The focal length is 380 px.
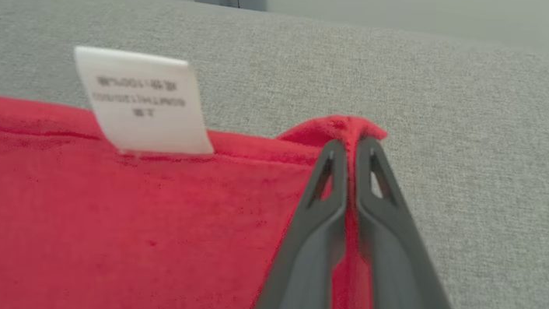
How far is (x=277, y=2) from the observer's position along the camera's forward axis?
0.564 m

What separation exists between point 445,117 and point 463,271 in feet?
0.290

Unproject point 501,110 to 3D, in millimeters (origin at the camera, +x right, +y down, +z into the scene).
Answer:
(138, -26, 214)

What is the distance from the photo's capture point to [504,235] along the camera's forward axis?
0.555ft

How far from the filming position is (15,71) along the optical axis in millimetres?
227

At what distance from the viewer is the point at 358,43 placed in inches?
9.97

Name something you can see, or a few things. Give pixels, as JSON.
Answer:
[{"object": "label", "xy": [143, 100]}]

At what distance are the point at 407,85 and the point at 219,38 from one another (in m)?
0.124

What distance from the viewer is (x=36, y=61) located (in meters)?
0.232

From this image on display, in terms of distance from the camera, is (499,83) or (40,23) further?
(40,23)

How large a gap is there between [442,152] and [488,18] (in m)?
0.424

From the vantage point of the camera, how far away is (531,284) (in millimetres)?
157

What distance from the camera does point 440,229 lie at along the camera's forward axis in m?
0.171

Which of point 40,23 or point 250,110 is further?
point 40,23

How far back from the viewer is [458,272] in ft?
0.525

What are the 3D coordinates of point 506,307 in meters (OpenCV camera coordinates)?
(0.096, 0.064, 0.152)

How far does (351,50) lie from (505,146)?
0.113 metres

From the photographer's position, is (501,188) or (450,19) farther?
(450,19)
